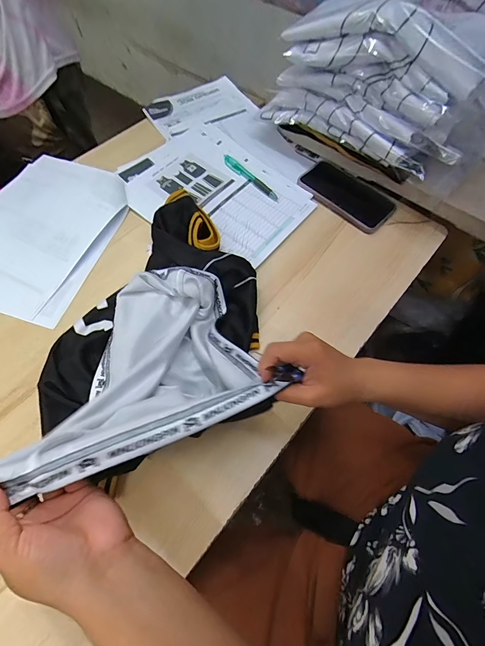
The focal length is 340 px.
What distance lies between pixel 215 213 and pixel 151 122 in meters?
0.28

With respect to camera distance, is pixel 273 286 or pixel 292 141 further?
pixel 292 141

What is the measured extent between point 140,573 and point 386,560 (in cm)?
17.9

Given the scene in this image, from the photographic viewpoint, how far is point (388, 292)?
0.52 m

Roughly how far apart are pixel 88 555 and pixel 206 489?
174 millimetres

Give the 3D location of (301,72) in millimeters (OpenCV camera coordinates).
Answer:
(94, -401, 544)

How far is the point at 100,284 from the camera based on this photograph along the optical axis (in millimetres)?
515

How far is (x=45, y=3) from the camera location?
59.7 cm

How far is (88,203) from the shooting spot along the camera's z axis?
1.828 ft

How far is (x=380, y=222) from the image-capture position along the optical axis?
58.5 cm

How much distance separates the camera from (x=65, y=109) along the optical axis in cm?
69.9

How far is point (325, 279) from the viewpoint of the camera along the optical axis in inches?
20.91

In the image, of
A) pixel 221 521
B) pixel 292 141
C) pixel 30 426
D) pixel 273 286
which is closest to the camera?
pixel 221 521

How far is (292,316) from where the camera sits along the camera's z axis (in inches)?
19.82

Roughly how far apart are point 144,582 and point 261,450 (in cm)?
19.9

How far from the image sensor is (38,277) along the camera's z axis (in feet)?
1.64

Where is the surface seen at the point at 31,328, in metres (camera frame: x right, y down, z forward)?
(-0.291, 0.008, 0.469)

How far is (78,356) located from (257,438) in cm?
24.7

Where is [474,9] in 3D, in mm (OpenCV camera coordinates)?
(354, -478, 519)

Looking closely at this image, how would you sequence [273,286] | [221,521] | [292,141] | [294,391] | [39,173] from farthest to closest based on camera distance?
[292,141]
[39,173]
[273,286]
[221,521]
[294,391]

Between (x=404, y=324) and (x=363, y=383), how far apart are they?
0.70 meters

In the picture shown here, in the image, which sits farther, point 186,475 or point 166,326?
point 166,326

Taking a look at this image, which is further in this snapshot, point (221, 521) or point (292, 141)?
point (292, 141)
